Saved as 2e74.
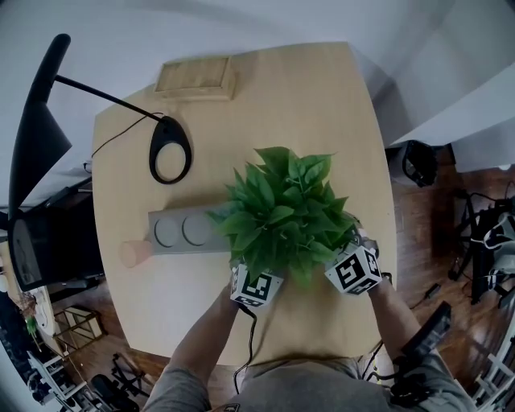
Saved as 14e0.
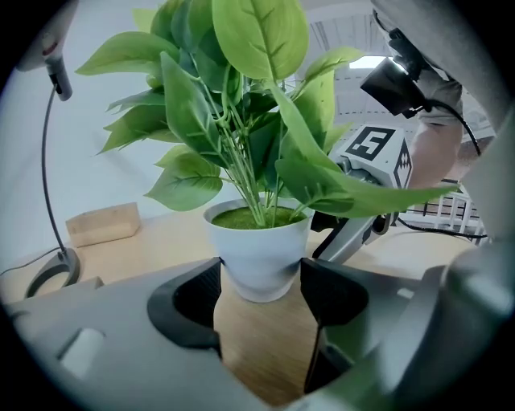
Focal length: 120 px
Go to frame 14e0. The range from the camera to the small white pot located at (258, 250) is seven centimetres.
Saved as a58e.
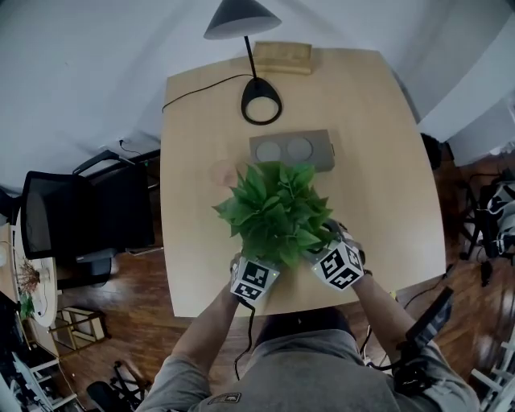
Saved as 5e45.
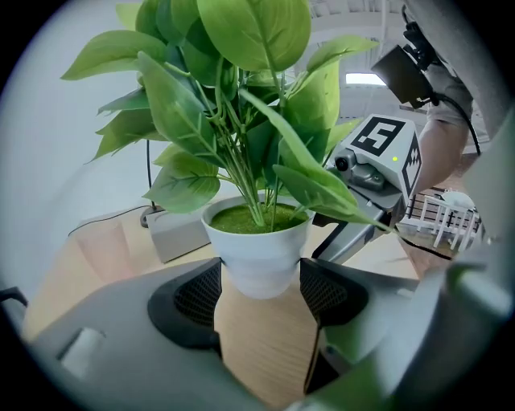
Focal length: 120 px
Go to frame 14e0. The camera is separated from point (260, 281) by eight centimetres.
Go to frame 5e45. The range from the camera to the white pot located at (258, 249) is seven centimetres.
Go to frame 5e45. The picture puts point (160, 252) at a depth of seventeen centimetres.
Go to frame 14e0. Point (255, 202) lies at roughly nine centimetres from the camera.
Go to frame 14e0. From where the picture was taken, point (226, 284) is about thirteen centimetres away.
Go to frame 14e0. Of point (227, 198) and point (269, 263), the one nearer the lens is point (269, 263).
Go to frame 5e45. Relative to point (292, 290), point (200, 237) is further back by seven centimetres.
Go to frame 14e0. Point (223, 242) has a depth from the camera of seven centimetres.
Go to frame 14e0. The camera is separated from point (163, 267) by fifteen centimetres.
